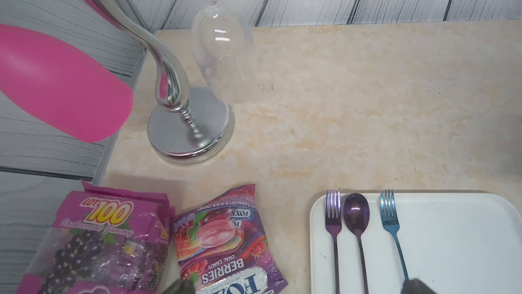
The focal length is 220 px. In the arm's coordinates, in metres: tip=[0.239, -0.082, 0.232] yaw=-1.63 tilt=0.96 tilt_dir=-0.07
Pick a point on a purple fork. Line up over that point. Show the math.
Purple fork: pixel (334, 204)
Going straight down, the gripper lands at: (287, 284)
Gap right in the picture: about 0.068 m
Gap up in the picture: about 0.096 m
Picture right, in the arm's axes = (cos(yaw), sin(yaw)) = (cos(-1.63), sin(-1.63)) = (-0.059, -0.998)
Picture up, in the arm's axes = (-sin(yaw), cos(yaw)) = (0.998, -0.059)
Move = gap right * picture right + gap up * picture up = 0.068 * (-0.059, -0.998) + 0.096 * (0.998, -0.059) = (0.092, -0.074) m
Goal = tip + move = (0.239, -0.082) + (0.092, -0.074) = (0.331, -0.156) m
Length of the move = sqrt(0.092^2 + (-0.074)^2) = 0.118 m
Lined up to begin with (within 0.02 m)? 0.118 >= 0.02, so no
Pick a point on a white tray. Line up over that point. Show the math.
White tray: pixel (467, 249)
Going straight down, the gripper lands at: (287, 284)
Gap right in the picture: about 0.251 m
Gap up in the picture: about 0.040 m
Picture right, in the arm's axes = (cos(yaw), sin(yaw)) = (cos(-1.63), sin(-1.63)) = (-0.059, -0.998)
Picture up, in the arm's axes = (-sin(yaw), cos(yaw)) = (0.998, -0.059)
Move = gap right * picture right + gap up * picture up = 0.251 * (-0.059, -0.998) + 0.040 * (0.998, -0.059) = (0.025, -0.253) m
Goal = tip + move = (0.239, -0.082) + (0.025, -0.253) = (0.264, -0.335) m
Length of the move = sqrt(0.025^2 + (-0.253)^2) = 0.254 m
Lined up to begin with (within 0.02 m)? 0.254 >= 0.02, so no
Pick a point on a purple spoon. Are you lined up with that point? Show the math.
Purple spoon: pixel (356, 215)
Going straight down, the gripper lands at: (287, 284)
Gap right in the picture: about 0.097 m
Gap up in the picture: about 0.080 m
Picture right, in the arm's axes = (cos(yaw), sin(yaw)) = (cos(-1.63), sin(-1.63)) = (-0.059, -0.998)
Picture up, in the arm's axes = (-sin(yaw), cos(yaw)) = (0.998, -0.059)
Move = gap right * picture right + gap up * picture up = 0.097 * (-0.059, -0.998) + 0.080 * (0.998, -0.059) = (0.074, -0.102) m
Goal = tip + move = (0.239, -0.082) + (0.074, -0.102) = (0.313, -0.184) m
Length of the move = sqrt(0.074^2 + (-0.102)^2) = 0.126 m
Lined up (within 0.02 m)? 0.126 >= 0.02, so no
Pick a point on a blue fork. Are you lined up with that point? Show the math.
Blue fork: pixel (386, 197)
Going straight down, the gripper lands at: (287, 284)
Gap right in the picture: about 0.149 m
Gap up in the picture: about 0.107 m
Picture right, in the arm's axes = (cos(yaw), sin(yaw)) = (cos(-1.63), sin(-1.63)) = (-0.059, -0.998)
Picture up, in the arm's axes = (-sin(yaw), cos(yaw)) = (0.998, -0.059)
Move = gap right * picture right + gap up * picture up = 0.149 * (-0.059, -0.998) + 0.107 * (0.998, -0.059) = (0.098, -0.155) m
Goal = tip + move = (0.239, -0.082) + (0.098, -0.155) = (0.337, -0.237) m
Length of the move = sqrt(0.098^2 + (-0.155)^2) = 0.183 m
Lined up (within 0.02 m)? 0.183 >= 0.02, so no
